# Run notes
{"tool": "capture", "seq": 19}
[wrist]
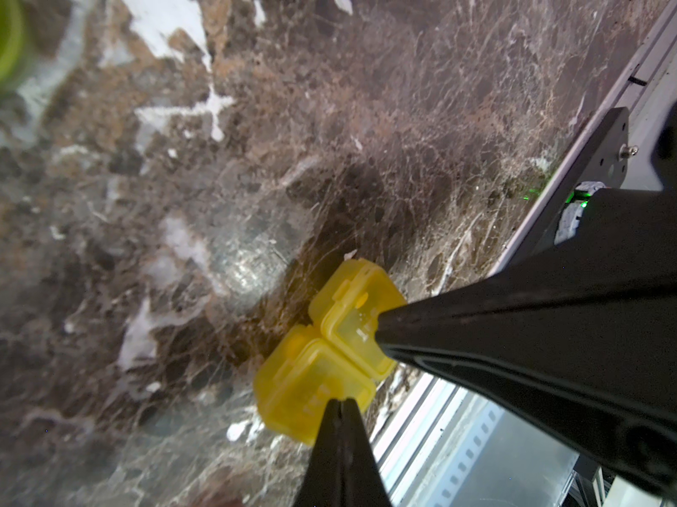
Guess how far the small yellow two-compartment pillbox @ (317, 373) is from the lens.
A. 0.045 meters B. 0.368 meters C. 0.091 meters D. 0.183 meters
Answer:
C
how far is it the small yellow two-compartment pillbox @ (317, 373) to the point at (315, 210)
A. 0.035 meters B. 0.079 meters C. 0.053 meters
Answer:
C
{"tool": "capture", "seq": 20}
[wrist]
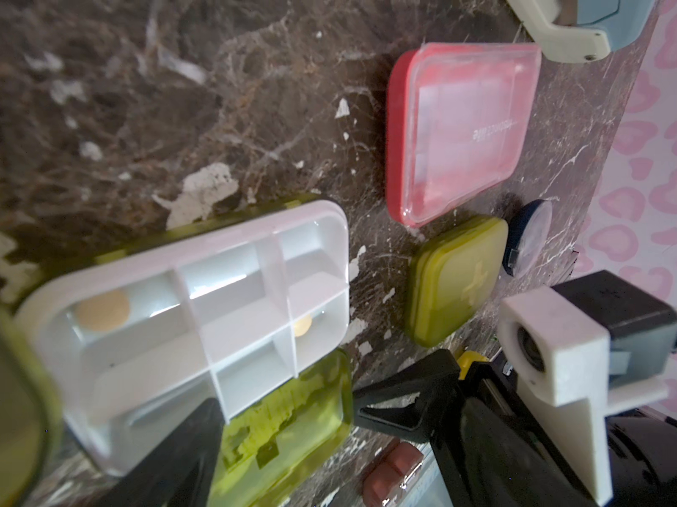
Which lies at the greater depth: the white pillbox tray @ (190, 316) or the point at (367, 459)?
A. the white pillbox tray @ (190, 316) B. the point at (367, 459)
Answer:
B
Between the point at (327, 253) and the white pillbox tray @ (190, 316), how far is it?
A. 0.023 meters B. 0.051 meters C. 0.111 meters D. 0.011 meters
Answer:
B
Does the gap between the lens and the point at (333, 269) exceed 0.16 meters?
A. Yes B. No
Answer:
B
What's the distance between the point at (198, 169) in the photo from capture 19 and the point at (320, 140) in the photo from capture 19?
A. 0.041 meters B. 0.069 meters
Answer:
A
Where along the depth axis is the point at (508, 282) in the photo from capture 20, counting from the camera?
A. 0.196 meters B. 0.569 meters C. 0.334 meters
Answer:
C
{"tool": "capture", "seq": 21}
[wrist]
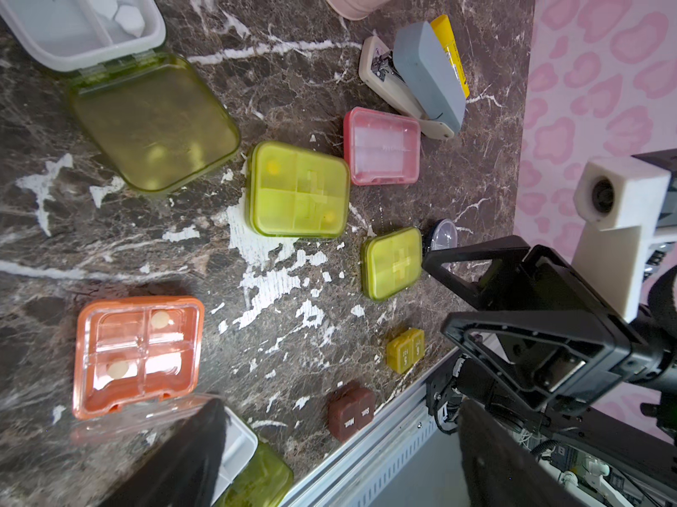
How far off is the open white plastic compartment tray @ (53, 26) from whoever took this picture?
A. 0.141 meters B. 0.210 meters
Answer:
A
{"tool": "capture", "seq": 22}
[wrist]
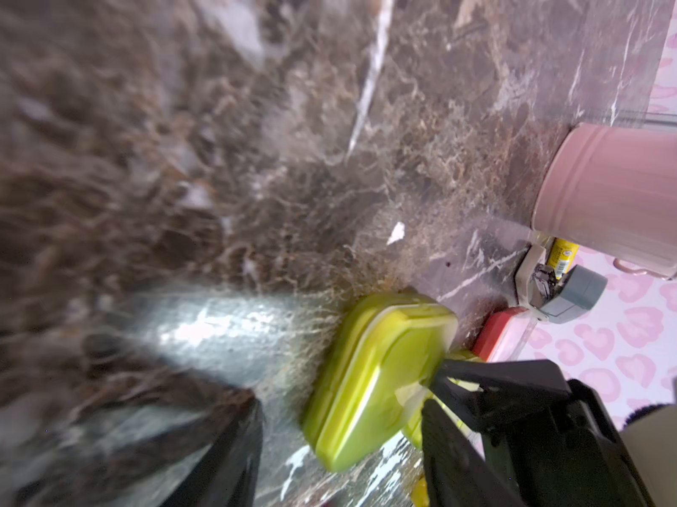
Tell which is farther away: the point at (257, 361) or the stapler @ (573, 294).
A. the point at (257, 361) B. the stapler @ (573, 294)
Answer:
B
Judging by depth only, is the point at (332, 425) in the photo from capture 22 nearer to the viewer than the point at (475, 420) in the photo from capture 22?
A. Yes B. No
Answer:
A
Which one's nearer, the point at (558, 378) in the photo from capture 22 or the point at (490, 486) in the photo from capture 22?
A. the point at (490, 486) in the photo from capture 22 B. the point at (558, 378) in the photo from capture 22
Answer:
A
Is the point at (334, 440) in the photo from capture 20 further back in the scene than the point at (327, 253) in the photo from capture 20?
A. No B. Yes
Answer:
B
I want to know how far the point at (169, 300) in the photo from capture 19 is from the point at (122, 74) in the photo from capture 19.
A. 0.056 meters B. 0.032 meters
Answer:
A
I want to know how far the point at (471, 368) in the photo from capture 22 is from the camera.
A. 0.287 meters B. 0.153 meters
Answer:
B
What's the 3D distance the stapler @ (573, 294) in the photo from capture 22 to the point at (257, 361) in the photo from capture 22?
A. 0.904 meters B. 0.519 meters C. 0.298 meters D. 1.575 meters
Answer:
C
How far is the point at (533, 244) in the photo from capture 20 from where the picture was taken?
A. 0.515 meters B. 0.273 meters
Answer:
B
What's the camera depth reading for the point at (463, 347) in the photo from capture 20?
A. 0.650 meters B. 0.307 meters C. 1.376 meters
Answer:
B
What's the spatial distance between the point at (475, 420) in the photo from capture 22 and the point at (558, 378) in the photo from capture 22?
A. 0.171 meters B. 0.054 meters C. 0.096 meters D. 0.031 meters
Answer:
B
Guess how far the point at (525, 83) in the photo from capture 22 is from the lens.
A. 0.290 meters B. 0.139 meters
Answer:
B
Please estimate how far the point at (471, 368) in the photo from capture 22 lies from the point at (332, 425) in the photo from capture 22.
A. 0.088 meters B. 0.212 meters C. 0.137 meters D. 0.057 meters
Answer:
A
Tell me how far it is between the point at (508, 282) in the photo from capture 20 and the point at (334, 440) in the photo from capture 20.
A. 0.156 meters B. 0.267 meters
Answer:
B
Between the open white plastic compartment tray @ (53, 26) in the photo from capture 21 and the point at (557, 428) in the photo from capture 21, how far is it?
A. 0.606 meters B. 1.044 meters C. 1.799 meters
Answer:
A
